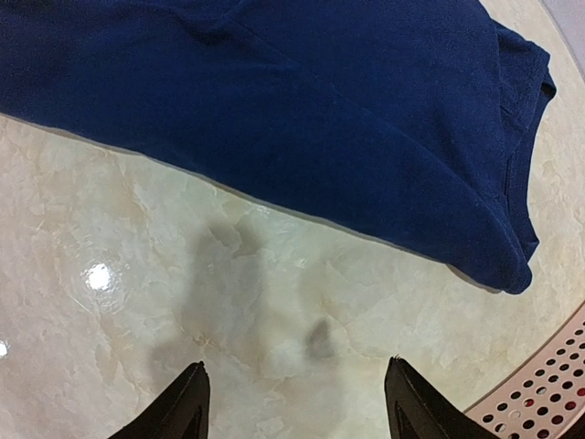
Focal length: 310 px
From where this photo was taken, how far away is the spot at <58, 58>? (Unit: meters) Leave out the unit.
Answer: 0.141
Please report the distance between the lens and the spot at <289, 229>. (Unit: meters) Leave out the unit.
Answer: 0.173
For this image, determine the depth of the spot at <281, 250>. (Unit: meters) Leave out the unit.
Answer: 0.172
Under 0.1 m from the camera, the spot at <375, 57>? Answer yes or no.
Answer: no
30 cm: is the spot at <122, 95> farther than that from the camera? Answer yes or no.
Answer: no
